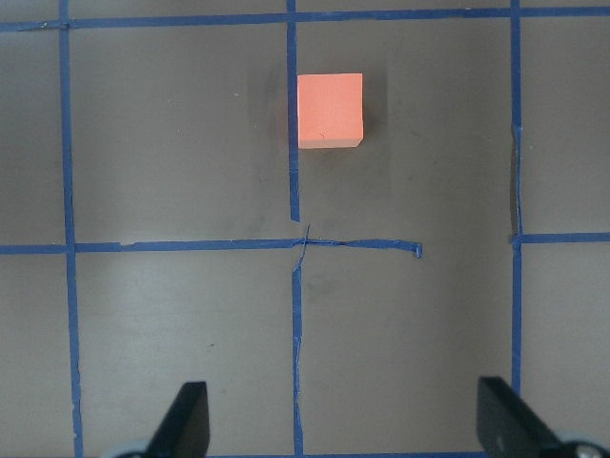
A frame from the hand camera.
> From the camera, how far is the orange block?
Around 41.4 centimeters.
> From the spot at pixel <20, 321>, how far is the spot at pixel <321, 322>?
Around 33.1 centimeters.
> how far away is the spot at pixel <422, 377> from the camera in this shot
Around 48.3 centimeters.
